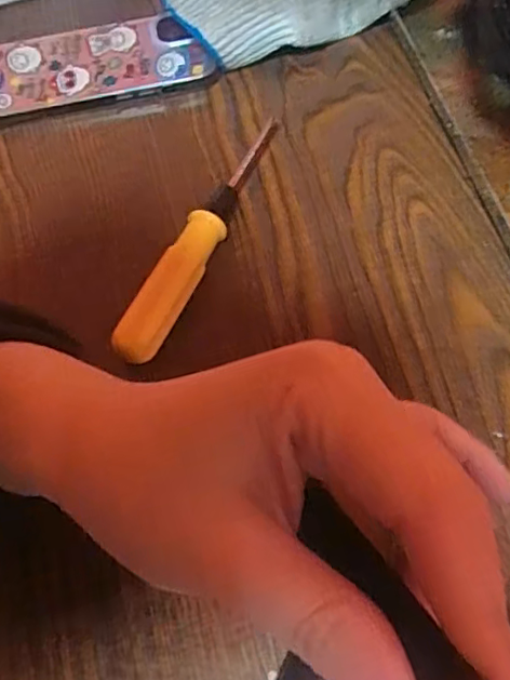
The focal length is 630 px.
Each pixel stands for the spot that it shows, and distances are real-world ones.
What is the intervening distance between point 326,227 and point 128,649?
0.657 ft

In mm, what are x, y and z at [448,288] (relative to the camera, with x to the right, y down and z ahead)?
(92, -25, 288)

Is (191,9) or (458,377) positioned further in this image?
(191,9)

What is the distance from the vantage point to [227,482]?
13.8 cm

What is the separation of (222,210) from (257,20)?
0.421 feet

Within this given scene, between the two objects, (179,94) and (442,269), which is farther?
(179,94)

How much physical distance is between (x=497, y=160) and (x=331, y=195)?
88 millimetres

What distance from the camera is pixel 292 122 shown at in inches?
13.70

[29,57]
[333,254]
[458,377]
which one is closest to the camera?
[458,377]

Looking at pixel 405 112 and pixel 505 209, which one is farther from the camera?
pixel 405 112

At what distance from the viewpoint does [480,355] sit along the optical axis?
27.0 centimetres

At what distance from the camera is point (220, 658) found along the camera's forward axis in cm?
23.1

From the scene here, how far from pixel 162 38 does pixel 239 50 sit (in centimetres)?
4.9

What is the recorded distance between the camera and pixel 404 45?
13.96 inches

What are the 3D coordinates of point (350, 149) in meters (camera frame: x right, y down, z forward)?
(0.052, -0.104, 0.331)

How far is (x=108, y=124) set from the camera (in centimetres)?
38.0

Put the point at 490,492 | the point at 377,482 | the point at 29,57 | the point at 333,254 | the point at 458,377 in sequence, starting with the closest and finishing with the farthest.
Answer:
the point at 377,482, the point at 490,492, the point at 458,377, the point at 333,254, the point at 29,57

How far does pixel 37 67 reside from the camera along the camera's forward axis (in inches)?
15.06

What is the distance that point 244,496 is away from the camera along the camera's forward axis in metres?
0.137

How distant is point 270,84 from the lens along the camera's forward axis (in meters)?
0.361

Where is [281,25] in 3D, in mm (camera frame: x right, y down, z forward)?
(16, -184, 355)

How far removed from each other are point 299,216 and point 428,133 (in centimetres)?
8.7

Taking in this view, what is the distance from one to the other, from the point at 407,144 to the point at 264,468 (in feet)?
0.817
